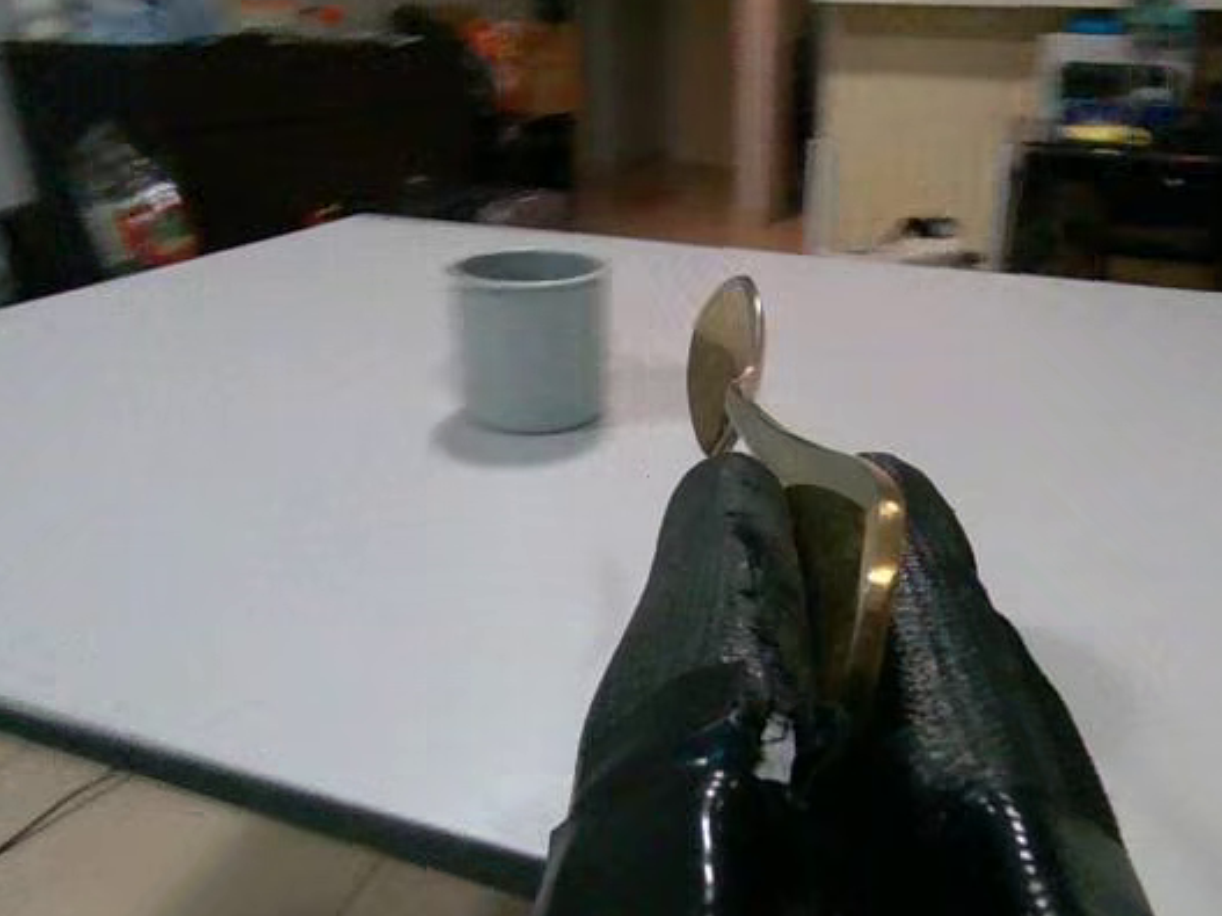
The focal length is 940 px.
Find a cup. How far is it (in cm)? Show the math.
Pixel: (529, 342)
Endpoints: (455, 342), (606, 342)
Apparent span = 606 - 455 = 151 px
Actual span ~ 7.0 cm
Distance from the camera = focal length * actual span / apparent span = 940 * 7.0 / 151 = 43.6 cm
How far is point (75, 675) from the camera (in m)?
0.285
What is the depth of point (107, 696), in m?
0.277
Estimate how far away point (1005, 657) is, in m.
0.065
